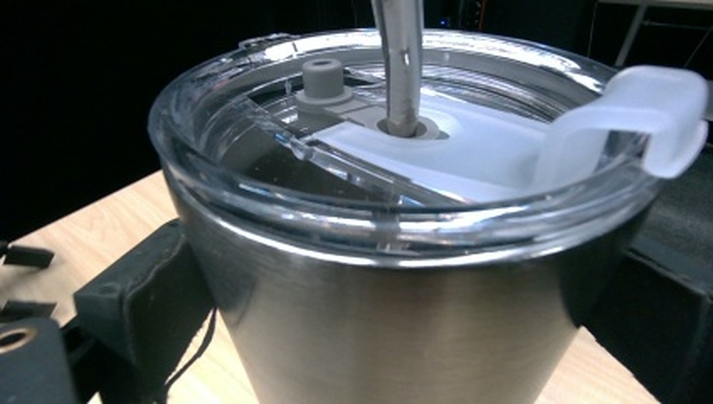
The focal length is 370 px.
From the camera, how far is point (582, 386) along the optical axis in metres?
0.314

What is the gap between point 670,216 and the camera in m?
1.376

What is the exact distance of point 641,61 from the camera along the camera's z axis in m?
1.446

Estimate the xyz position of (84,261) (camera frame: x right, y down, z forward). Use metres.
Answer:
(-0.340, 0.075, 0.455)

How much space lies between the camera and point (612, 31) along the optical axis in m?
1.405

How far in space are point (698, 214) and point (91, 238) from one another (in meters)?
1.876

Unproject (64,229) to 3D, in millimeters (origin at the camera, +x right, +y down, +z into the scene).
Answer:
(-405, 39, 504)

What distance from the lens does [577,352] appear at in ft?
1.108

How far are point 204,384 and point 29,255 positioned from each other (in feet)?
0.955

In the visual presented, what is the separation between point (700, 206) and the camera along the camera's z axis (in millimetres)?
1412

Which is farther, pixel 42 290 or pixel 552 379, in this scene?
pixel 42 290

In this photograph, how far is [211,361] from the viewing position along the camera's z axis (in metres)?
0.343

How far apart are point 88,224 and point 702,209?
6.304ft

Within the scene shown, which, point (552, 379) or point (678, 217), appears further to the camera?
point (678, 217)

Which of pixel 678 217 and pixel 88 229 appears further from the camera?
pixel 678 217

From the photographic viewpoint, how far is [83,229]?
1.646 feet

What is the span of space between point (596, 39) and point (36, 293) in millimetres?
1836
